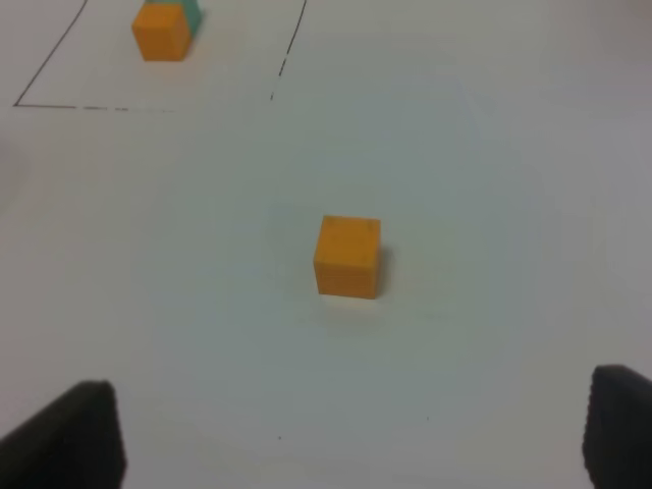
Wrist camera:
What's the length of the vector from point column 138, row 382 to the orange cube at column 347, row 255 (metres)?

0.15 metres

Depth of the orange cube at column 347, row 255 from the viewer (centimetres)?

39 centimetres

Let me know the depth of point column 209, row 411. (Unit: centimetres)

37 centimetres

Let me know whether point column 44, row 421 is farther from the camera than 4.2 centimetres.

yep

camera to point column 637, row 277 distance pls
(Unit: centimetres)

41 centimetres

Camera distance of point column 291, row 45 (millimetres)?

614 millimetres

